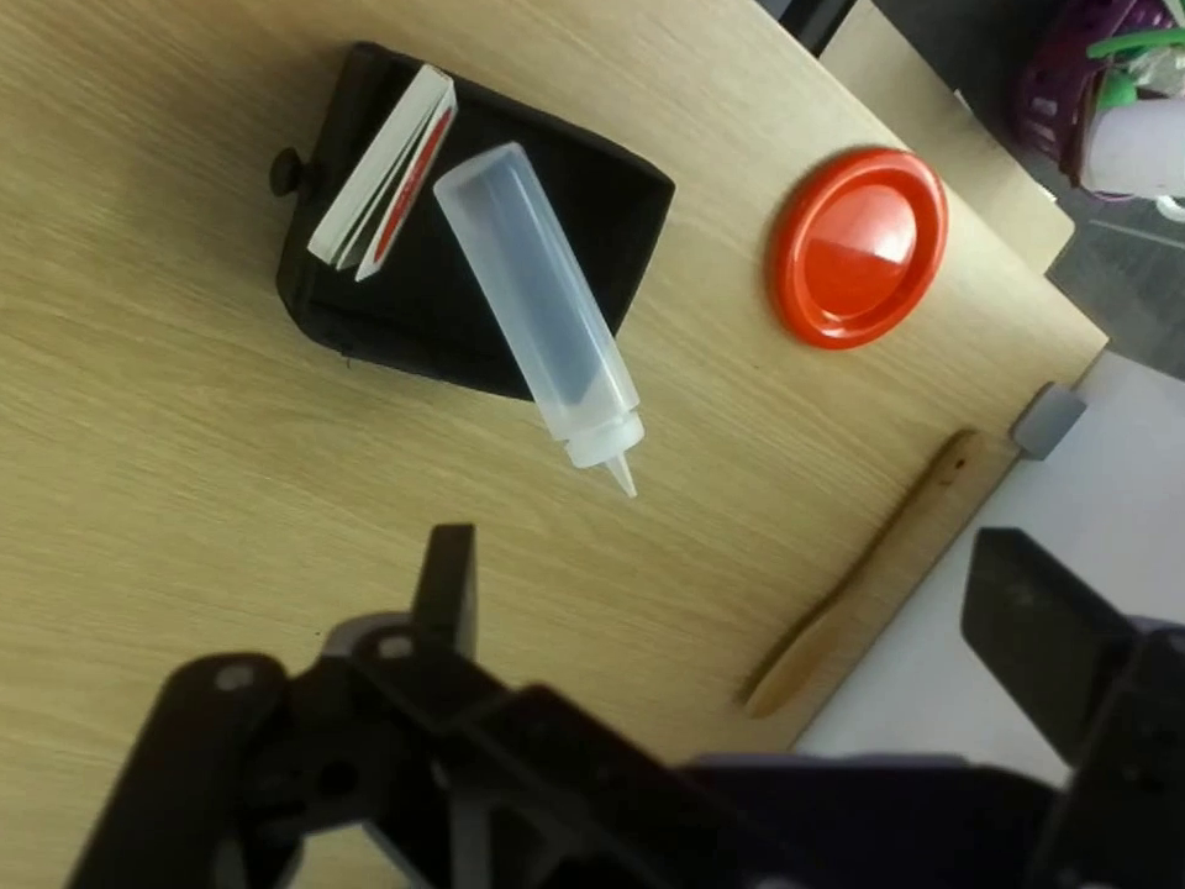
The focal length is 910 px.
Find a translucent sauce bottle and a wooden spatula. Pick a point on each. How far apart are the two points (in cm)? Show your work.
Translucent sauce bottle: at (553, 298), depth: about 44.6 cm
Wooden spatula: at (879, 575), depth: about 75.7 cm
Gap across the image: about 32.5 cm
Depth gap = 75.7 - 44.6 = 31.1 cm
Total distance = sqrt(gap across the image^2 + depth gap^2) = sqrt(32.5^2 + 31.1^2) = 45.0 cm
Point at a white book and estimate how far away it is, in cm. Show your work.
Position in the image: (384, 173)
Edge pixels: (334, 269), (453, 83)
Size in pixels = sqrt((453 - 334)^2 + (269 - 83)^2) = 221 px
Actual size: about 9.1 cm
Distance from the camera = focal length * actual size / size in pixels = 910 * 9.1 / 221 = 37.5 cm
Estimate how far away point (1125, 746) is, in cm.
9.0
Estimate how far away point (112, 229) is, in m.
0.437
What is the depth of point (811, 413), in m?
0.661
